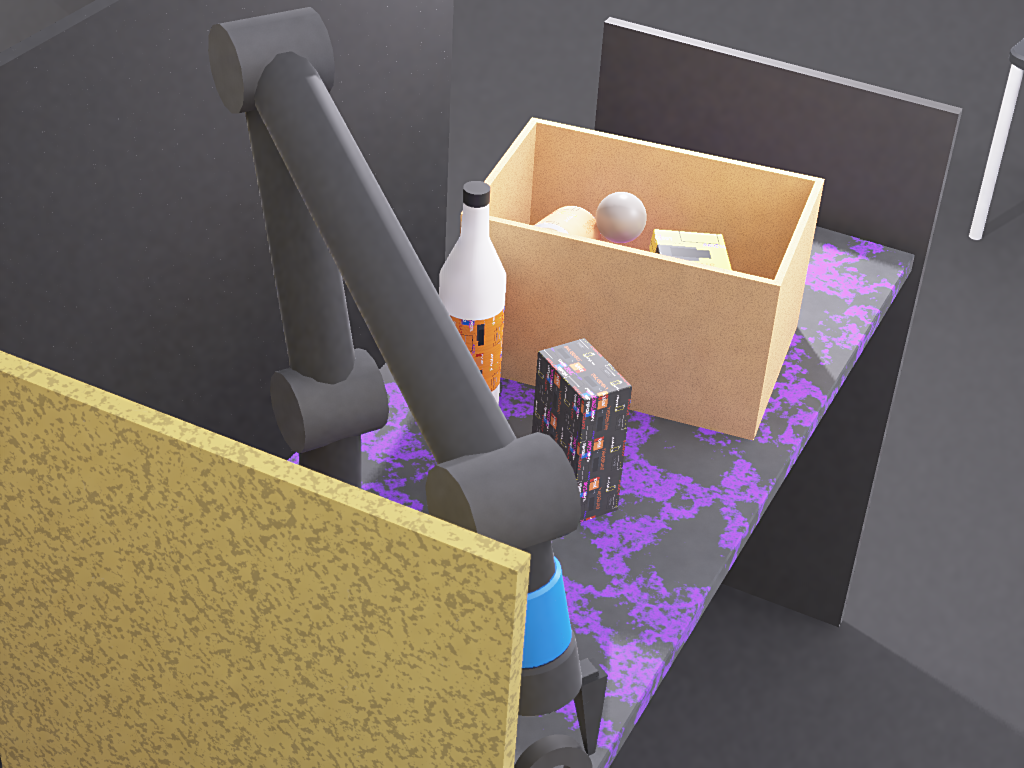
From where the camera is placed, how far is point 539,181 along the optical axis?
221.5cm

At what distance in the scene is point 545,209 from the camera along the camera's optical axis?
223.6 centimetres

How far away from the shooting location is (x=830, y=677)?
108.32 inches

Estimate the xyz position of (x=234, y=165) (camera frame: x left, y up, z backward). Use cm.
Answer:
(34.6, 27.2, -211.3)

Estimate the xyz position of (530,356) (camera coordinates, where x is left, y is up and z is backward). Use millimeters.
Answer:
(-22, 33, -2059)

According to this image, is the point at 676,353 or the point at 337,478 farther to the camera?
the point at 676,353

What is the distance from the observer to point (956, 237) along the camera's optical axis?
388.5cm

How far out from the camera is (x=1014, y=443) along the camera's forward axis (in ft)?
10.748

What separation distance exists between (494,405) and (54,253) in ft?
2.290

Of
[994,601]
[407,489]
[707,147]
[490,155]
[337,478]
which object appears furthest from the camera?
[490,155]

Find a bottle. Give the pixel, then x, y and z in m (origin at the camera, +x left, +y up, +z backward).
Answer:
[476,286], at (0.040, 0.109, -1.902)

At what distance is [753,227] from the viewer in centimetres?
214.7

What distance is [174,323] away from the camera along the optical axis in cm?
210.2

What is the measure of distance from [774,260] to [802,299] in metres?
0.127

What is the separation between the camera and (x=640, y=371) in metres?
2.017

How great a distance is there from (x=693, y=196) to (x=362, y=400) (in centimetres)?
65.1

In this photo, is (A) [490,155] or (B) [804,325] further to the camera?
(A) [490,155]

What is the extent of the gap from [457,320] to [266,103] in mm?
454
